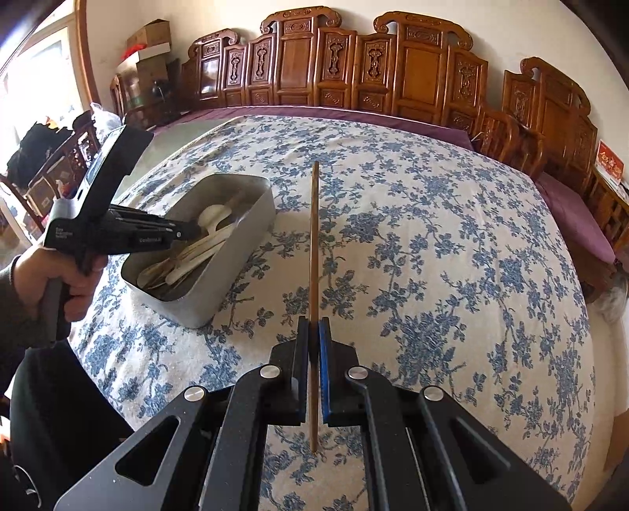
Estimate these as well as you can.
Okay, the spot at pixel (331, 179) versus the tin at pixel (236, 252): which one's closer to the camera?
The tin at pixel (236, 252)
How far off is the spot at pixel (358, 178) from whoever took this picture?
Approx. 0.397 m
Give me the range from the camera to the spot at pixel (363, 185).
Approx. 0.383 m
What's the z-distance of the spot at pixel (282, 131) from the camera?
Approx. 0.570 m
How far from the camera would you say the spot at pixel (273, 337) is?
Approx. 0.224 m
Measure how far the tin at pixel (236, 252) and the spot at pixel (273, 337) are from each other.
Approx. 0.101 m
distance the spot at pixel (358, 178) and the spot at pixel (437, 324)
Approx. 0.279 m
